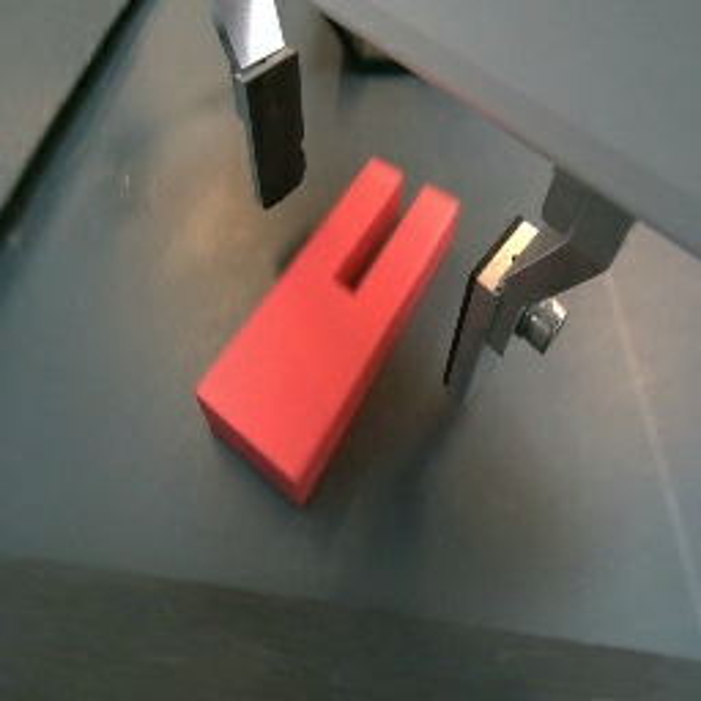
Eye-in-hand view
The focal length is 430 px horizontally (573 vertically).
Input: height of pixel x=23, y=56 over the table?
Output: 25 millimetres
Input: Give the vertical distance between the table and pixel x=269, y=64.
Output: 53 millimetres
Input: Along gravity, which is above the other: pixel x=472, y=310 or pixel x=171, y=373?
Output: pixel x=472, y=310
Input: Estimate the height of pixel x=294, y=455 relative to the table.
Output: 16 millimetres
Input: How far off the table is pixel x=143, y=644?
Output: 24 millimetres
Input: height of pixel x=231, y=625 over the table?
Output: 17 millimetres
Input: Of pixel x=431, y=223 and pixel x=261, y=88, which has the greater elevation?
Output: pixel x=261, y=88
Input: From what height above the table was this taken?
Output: 124 millimetres
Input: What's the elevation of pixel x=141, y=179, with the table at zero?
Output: 0 millimetres
